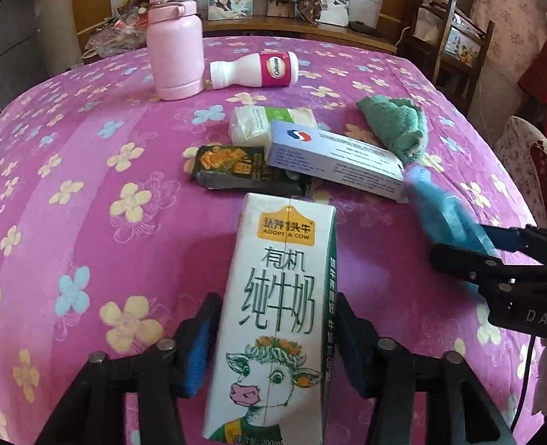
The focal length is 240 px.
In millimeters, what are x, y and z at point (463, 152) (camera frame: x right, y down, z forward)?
(273, -106, 258)

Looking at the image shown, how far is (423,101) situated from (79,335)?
55.7 cm

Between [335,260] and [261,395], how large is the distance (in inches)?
2.66

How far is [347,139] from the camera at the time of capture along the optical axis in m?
0.183

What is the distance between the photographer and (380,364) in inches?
2.61

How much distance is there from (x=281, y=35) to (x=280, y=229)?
4.602ft

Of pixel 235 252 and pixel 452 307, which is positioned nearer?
pixel 235 252

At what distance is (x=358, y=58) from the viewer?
1.502 ft

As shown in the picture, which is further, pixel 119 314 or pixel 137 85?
pixel 137 85

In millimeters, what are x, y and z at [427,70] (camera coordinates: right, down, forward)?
(852, -863, 943)

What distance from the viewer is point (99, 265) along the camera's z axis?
13.3 cm

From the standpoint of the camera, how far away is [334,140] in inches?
6.82

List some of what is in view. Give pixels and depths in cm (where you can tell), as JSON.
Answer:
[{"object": "white-green pack", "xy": [269, 121]}, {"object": "packet", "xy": [443, 218], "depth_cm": 13.0}, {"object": "wooden chair", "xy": [444, 34]}, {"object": "white milk carton", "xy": [277, 320], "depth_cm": 9.0}, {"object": "dark snack wrapper", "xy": [242, 166], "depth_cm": 17.3}, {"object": "purple flowered tablecloth", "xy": [76, 210], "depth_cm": 15.8}]

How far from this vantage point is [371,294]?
0.136m

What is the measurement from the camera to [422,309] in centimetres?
13.0

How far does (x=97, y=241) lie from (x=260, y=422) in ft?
0.523

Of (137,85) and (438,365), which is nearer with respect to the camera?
(438,365)

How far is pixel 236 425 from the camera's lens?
65 millimetres
